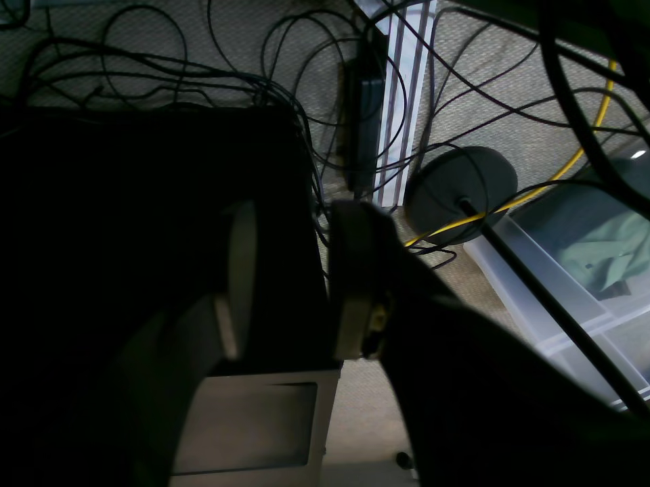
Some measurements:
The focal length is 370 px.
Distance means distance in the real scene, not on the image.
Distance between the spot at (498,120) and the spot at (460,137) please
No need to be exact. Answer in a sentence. Measured in 3D, the distance from the spot at (498,120) to the spot at (460,137) is 7 cm.
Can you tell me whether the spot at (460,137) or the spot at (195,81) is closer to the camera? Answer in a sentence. Measured from the camera, the closer of the spot at (460,137) and the spot at (195,81) is the spot at (195,81).
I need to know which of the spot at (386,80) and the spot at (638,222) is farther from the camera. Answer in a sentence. Of the spot at (386,80) and the spot at (638,222), the one with the larger depth is the spot at (638,222).
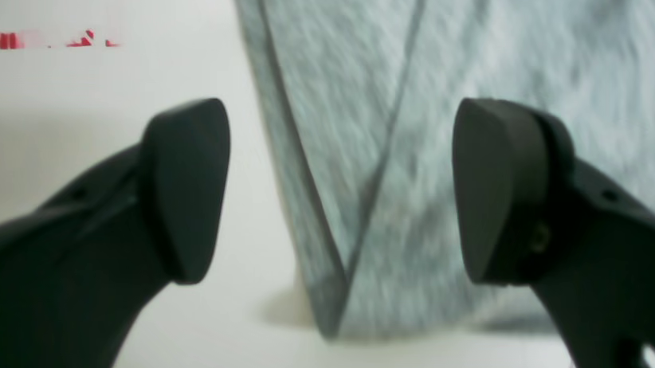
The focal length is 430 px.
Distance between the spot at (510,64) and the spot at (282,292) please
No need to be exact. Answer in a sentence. Measured in 3D, the distance from the spot at (510,64) to the spot at (282,292) is 16 cm.
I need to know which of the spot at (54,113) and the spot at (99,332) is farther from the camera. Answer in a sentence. Of the spot at (54,113) and the spot at (99,332), the one with the larger depth is the spot at (54,113).
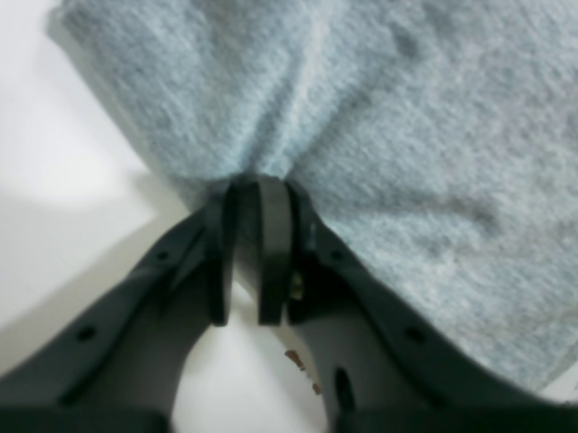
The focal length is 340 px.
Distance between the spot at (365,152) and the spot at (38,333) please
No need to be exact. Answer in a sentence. Measured in 3D, the distance from the spot at (365,152) to the spot at (38,333) is 13 cm.
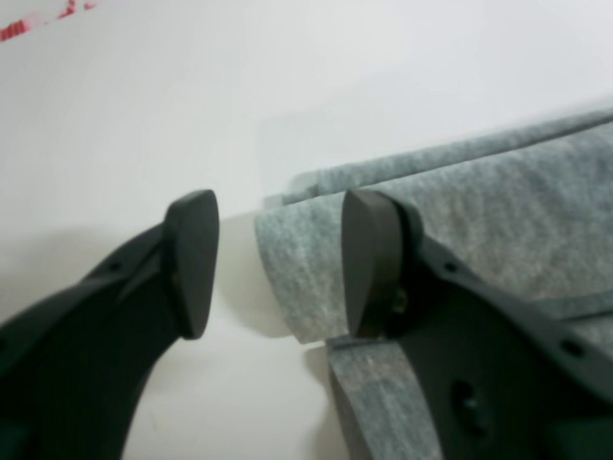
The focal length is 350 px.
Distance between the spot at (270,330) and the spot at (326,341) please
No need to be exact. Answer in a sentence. Measured in 3D, the distance from the spot at (270,330) to the spot at (326,341) is 3 cm.
